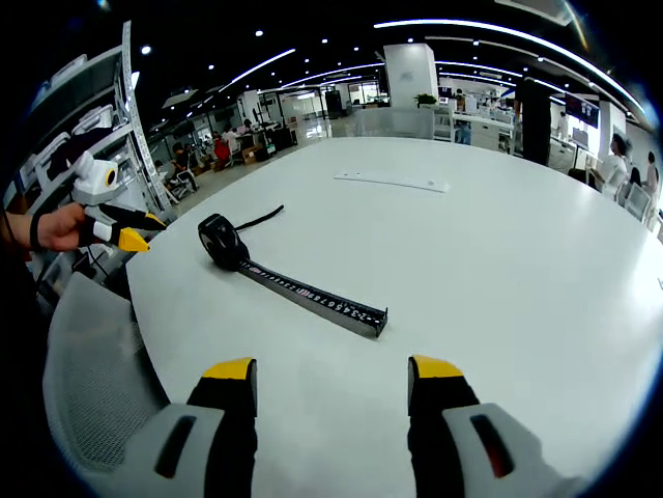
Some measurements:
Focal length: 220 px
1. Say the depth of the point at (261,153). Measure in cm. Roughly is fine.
407 cm.
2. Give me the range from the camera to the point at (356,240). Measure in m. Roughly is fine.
0.34 m.
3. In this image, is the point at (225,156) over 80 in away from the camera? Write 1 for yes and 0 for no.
1
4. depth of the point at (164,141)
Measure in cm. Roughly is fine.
374 cm.
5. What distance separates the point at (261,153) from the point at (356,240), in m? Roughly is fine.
4.59 m.
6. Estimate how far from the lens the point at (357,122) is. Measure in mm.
1063 mm.
